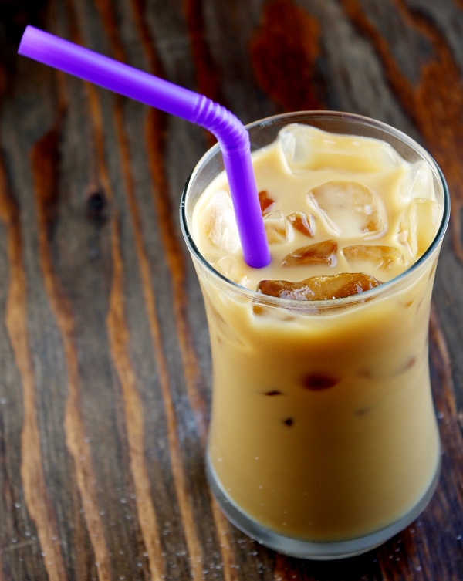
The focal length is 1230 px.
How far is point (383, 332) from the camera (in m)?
0.38
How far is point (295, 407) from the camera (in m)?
0.40
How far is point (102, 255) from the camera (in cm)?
55.1
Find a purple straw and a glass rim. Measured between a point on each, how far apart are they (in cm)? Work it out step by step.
Purple straw: at (177, 107), depth ≈ 34.8 cm
Glass rim: at (321, 302), depth ≈ 35.8 cm
Offset in the image plane ≈ 6.9 cm
Depth offset = 35.8 - 34.8 = 1.0 cm
Total distance = √(offset in the image plane² + depth offset²) = √(6.9² + 1.0²) = 7.0 cm
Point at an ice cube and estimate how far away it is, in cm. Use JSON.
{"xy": [320, 286], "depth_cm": 37.0}
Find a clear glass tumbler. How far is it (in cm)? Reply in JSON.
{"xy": [319, 430], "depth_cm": 40.5}
